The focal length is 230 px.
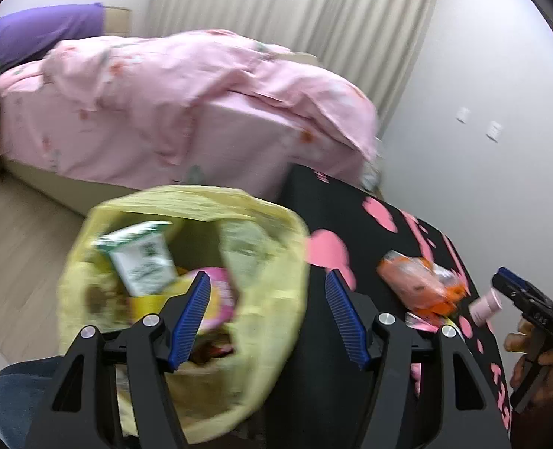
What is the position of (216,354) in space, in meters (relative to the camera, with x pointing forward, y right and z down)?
(0.218, -0.065, 0.144)

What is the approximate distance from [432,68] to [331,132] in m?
1.763

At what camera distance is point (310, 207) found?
1.058 feet

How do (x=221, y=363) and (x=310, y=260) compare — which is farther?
(x=310, y=260)

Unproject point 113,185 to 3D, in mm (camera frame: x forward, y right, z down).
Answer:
(554, -492, -116)

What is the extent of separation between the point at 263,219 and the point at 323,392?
0.668 feet

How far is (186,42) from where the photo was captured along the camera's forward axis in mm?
367

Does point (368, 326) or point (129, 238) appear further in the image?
point (129, 238)

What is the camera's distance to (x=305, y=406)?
0.131m

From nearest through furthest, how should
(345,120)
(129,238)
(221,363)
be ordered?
(221,363), (129,238), (345,120)

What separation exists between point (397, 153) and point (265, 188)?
63.02 inches

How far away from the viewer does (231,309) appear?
22.8 centimetres

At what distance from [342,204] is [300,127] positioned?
0.184 metres

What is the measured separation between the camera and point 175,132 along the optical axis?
40.6 cm

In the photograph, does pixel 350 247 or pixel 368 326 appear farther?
pixel 350 247

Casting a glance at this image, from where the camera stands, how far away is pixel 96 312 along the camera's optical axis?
0.135 meters

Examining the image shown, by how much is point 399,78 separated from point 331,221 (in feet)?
7.307

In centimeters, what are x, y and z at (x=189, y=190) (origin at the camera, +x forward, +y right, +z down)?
(26.1, -10.5, -4.1)

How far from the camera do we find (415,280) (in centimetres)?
23.1

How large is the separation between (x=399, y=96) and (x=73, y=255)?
2.473 m

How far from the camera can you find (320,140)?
437mm

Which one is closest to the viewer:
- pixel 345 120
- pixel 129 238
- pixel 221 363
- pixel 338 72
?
pixel 221 363

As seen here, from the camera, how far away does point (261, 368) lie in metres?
0.139
